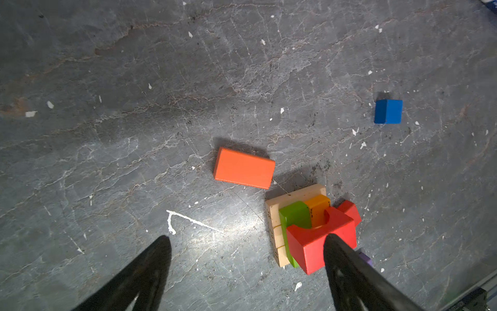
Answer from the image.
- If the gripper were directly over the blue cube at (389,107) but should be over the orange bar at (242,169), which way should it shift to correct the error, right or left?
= left
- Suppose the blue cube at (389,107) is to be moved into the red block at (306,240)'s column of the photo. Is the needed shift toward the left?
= yes
